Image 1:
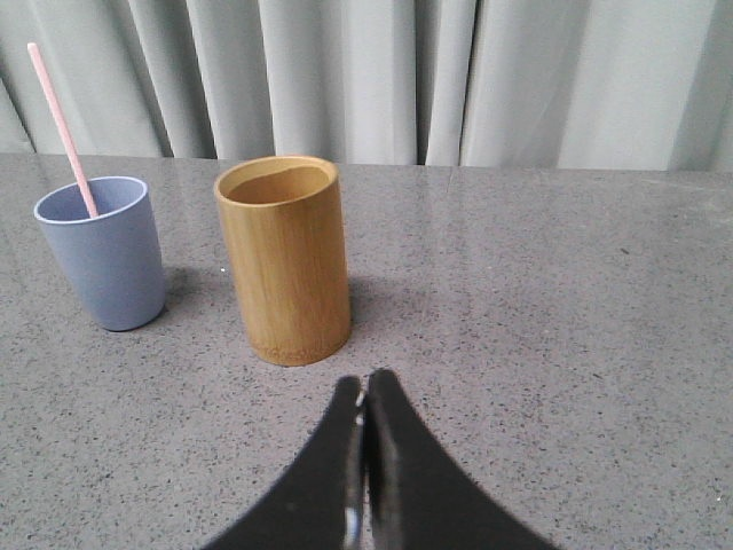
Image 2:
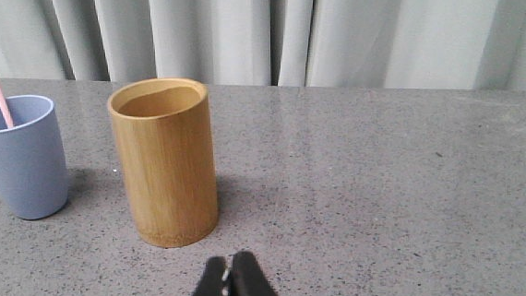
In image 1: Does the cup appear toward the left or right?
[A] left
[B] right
A
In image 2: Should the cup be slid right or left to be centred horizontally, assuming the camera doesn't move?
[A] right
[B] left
A
